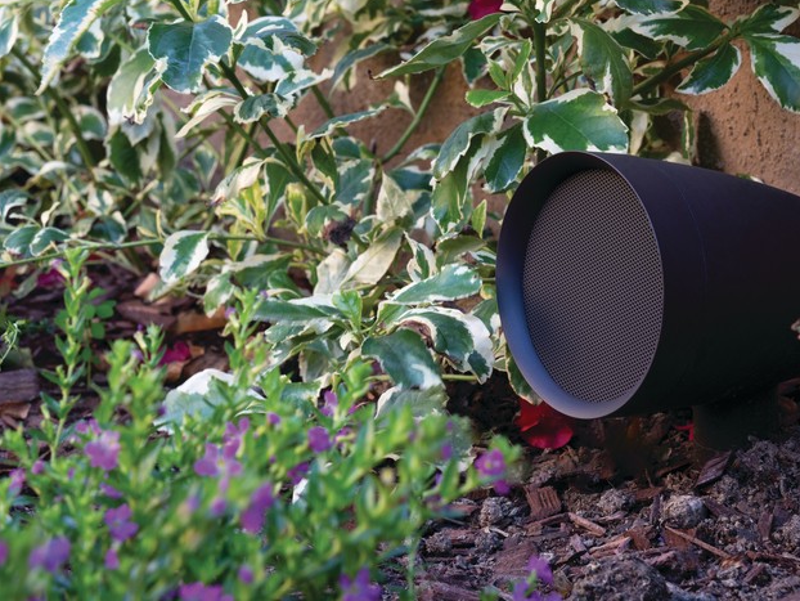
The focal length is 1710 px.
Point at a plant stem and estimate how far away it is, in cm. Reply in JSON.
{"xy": [417, 115], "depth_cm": 129.2}
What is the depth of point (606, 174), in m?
0.96
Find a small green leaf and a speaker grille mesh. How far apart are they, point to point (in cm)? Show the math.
Small green leaf: pixel (444, 48), depth: about 108.1 cm
Speaker grille mesh: pixel (593, 286), depth: about 96.8 cm
Gap in the image plane: about 16.6 cm
Depth gap = 108.1 - 96.8 = 11.3 cm
Distance = sqrt(gap in the image plane^2 + depth gap^2) = sqrt(16.6^2 + 11.3^2) = 20.1 cm
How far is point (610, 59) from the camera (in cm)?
107.9
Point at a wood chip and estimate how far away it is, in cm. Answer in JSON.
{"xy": [697, 542], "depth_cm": 96.5}
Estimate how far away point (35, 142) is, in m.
1.54
